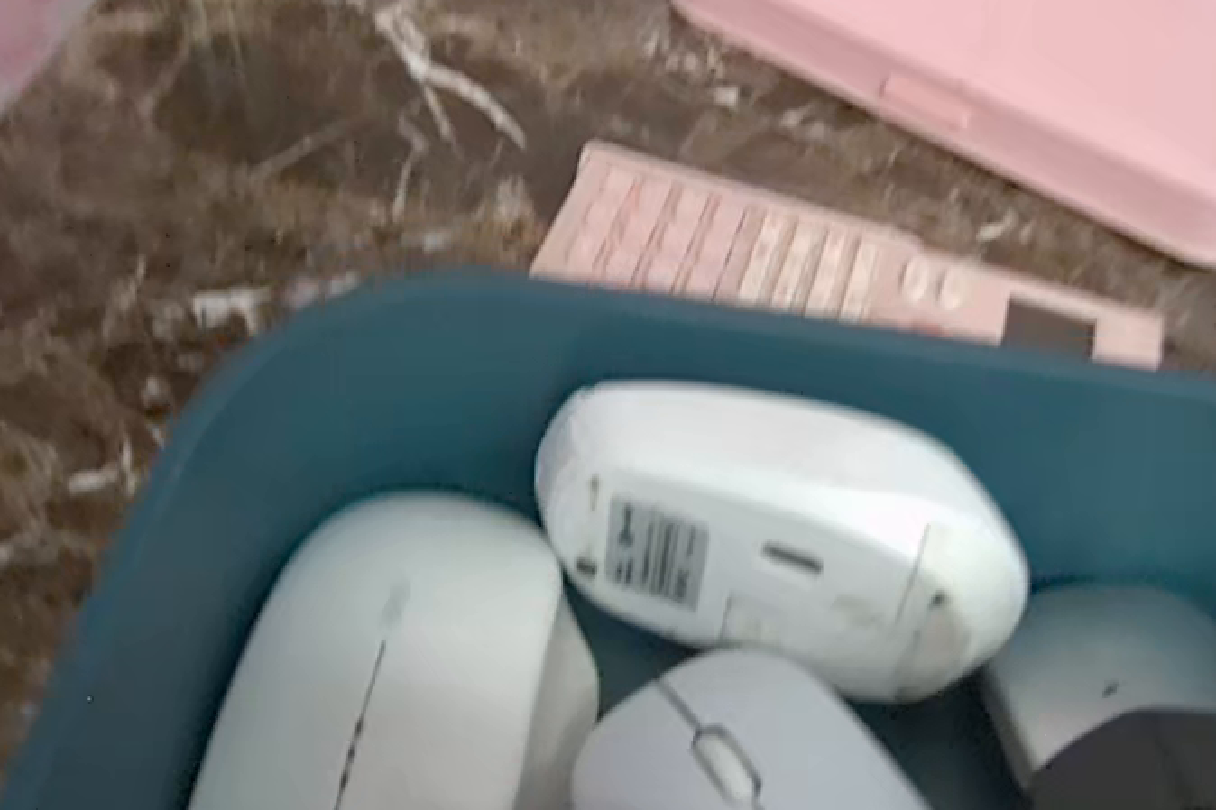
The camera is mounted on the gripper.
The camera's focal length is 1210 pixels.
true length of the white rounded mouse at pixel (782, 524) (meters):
0.10
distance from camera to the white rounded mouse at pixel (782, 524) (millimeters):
231
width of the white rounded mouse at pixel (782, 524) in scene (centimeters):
5
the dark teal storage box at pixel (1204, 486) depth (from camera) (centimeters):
25
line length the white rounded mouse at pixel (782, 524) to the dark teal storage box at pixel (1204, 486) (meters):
0.09
